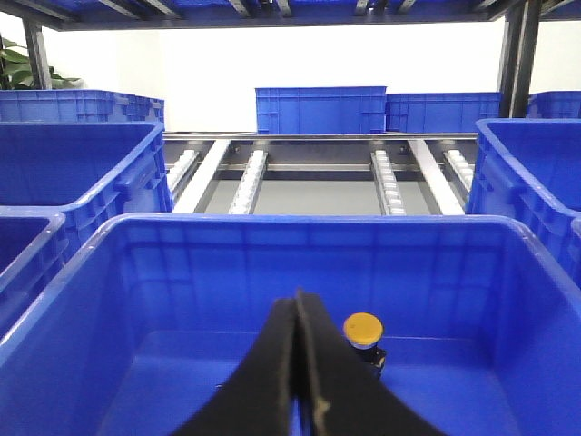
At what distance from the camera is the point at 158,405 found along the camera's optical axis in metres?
0.459

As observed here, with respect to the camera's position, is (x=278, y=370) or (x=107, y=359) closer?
(x=278, y=370)

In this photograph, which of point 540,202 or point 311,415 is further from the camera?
point 540,202

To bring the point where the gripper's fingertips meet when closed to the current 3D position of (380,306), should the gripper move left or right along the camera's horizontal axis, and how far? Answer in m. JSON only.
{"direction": "right", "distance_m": 0.103}

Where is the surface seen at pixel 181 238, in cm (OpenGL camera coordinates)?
(-11.5, -3.3, -48.3)

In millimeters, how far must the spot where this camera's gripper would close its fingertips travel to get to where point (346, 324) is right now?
344

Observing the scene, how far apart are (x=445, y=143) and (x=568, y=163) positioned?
1.191 feet

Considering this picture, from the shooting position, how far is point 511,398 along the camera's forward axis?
1.446 ft

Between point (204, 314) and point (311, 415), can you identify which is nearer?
point (311, 415)

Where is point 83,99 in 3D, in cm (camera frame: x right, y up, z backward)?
(-68.5, 36.2, -150.8)

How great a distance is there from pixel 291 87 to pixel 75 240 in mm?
1071

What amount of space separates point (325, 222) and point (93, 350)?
0.254 meters

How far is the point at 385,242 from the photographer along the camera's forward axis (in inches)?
18.43

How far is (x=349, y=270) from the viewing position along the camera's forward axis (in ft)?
1.598

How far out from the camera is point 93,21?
2.013 meters

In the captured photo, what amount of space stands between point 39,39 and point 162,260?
6.188ft

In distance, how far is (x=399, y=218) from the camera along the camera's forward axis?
462 millimetres

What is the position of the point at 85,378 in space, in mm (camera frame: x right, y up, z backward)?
(-184, -155, -410)

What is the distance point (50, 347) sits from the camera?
1.172 ft

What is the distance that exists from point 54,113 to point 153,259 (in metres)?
1.273

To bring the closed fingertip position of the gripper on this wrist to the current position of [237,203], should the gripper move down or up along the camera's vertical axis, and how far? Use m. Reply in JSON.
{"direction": "up", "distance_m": 0.039}

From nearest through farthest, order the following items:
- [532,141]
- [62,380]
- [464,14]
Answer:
[62,380]
[532,141]
[464,14]

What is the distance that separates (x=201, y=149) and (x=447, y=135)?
2.039 feet

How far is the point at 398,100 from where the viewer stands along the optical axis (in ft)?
5.812

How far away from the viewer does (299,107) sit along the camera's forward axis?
1.470 meters

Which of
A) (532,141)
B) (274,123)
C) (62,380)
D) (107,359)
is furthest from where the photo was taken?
(274,123)

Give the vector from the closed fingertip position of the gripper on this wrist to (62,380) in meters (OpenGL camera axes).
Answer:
(-0.189, -0.110, -0.256)
